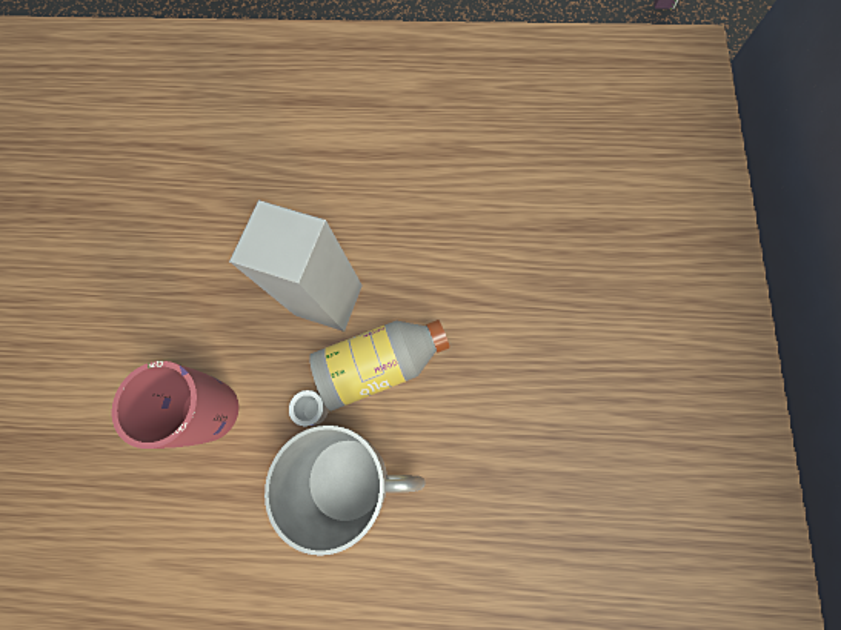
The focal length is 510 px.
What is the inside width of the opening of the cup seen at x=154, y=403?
~6 cm
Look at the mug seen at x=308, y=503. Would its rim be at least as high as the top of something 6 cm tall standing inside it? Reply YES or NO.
YES
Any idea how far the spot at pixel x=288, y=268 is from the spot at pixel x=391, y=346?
~14 cm
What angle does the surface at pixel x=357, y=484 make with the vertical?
~90 degrees
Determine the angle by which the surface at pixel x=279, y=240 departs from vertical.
~90 degrees
